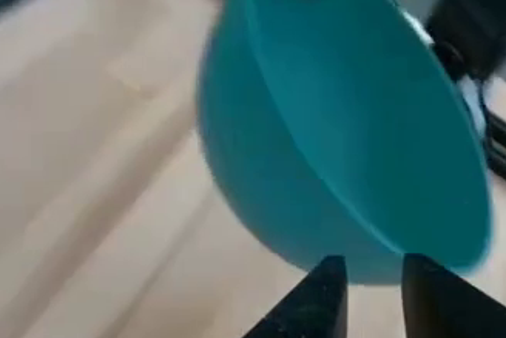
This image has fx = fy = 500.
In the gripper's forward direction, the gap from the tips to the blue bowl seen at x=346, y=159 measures 5 inches.
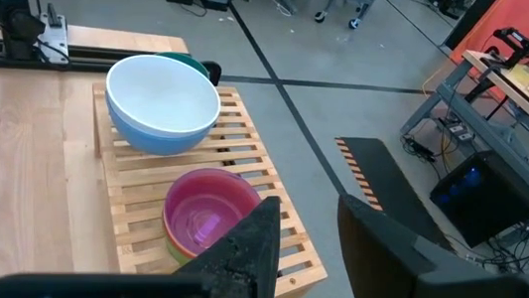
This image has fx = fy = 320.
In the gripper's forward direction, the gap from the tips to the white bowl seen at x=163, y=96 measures 15 inches.
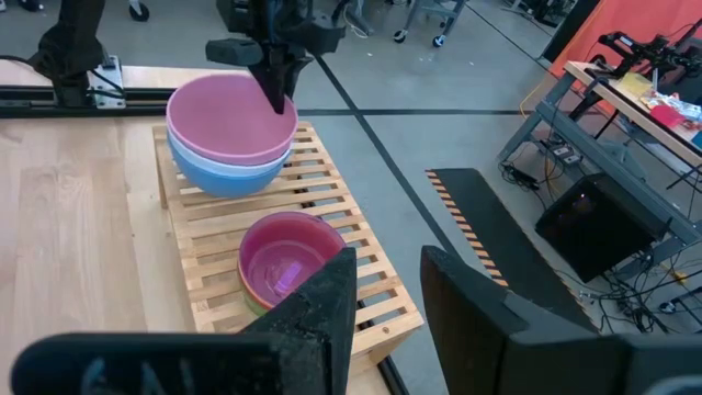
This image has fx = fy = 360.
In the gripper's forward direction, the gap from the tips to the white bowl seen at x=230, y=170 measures 11 inches.
